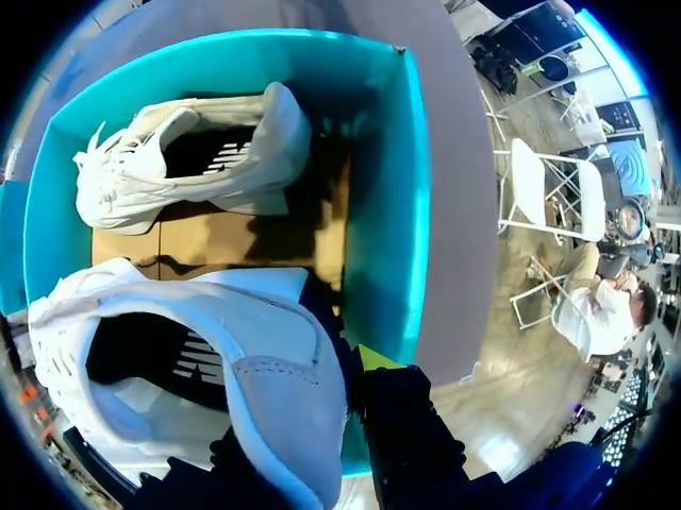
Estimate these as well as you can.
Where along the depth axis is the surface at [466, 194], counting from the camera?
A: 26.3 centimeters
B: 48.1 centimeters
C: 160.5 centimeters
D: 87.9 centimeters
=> A: 26.3 centimeters
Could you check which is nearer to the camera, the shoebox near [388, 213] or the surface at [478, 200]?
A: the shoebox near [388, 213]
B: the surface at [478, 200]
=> A: the shoebox near [388, 213]
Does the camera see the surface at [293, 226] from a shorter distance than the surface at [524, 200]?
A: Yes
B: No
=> A: Yes
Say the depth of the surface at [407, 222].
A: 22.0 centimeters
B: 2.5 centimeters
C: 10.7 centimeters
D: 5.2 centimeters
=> C: 10.7 centimeters
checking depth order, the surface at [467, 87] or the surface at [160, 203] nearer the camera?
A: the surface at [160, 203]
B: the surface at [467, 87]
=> A: the surface at [160, 203]
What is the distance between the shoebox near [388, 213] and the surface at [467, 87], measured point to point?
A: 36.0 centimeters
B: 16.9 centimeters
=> A: 36.0 centimeters
